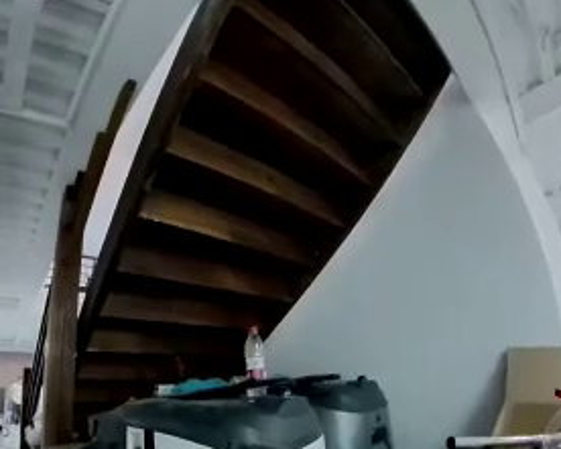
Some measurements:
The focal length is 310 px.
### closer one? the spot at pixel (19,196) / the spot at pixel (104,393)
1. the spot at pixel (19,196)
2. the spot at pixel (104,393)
2. the spot at pixel (104,393)

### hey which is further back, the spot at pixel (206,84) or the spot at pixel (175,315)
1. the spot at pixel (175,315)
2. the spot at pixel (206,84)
1. the spot at pixel (175,315)

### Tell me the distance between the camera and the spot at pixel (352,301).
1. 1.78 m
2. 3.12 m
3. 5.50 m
1. 1.78 m

